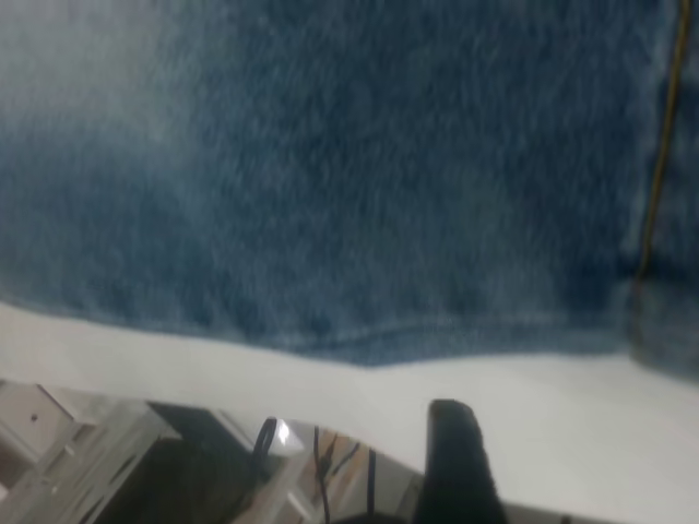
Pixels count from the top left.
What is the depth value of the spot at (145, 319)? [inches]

Looks like 6.9in.

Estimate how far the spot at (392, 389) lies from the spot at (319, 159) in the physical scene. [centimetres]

About 8.1cm apart.

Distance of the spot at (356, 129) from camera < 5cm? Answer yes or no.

no

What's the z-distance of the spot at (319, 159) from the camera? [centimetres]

Roughly 12.1cm.

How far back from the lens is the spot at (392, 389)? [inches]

7.1in.

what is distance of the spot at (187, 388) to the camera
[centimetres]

24.0cm, roughly.

